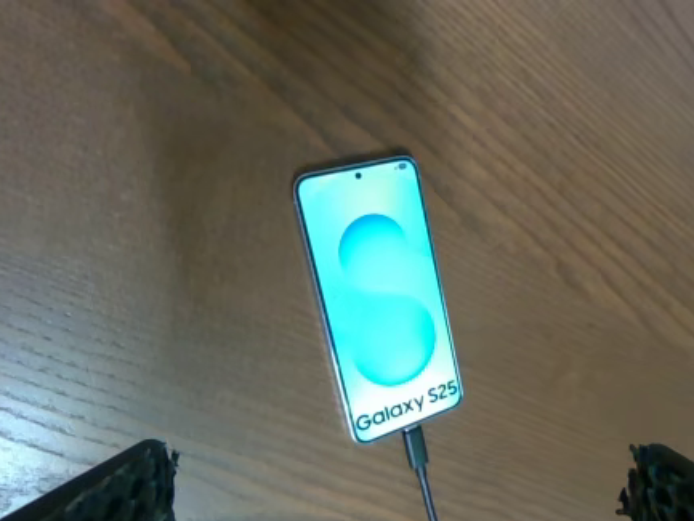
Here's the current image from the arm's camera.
1. Check the length of the phone at <358, 199>.
I'd say 14.5 centimetres.
